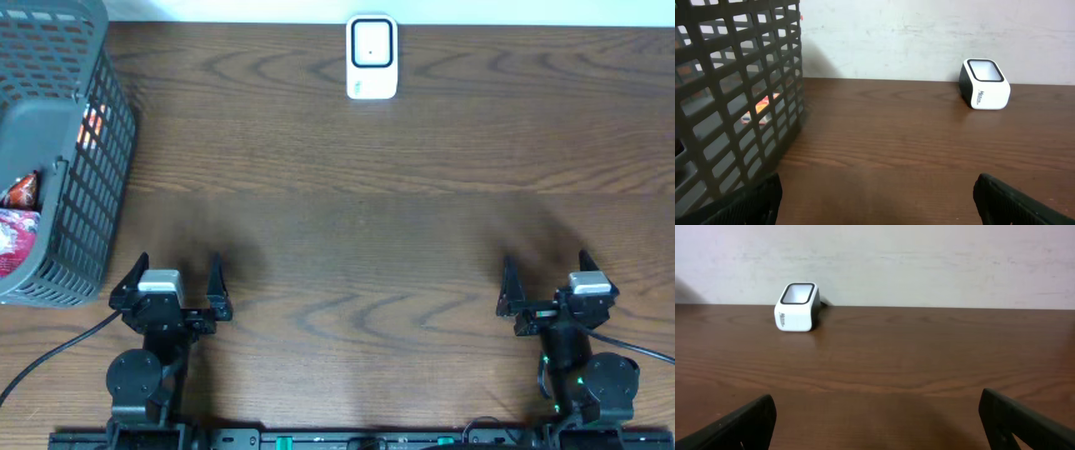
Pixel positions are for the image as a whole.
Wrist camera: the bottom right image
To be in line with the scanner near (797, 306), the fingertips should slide 17.6 cm to the left.
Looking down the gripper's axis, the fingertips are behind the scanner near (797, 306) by 37.6 cm.
